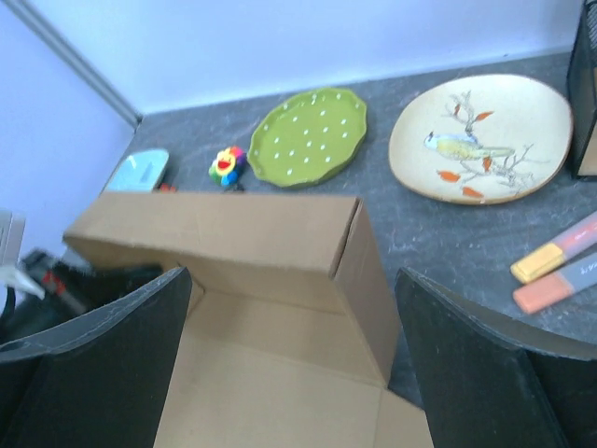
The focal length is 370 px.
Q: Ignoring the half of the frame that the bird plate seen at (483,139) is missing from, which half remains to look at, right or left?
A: right
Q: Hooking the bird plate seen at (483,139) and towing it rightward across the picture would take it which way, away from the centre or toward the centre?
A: away from the centre
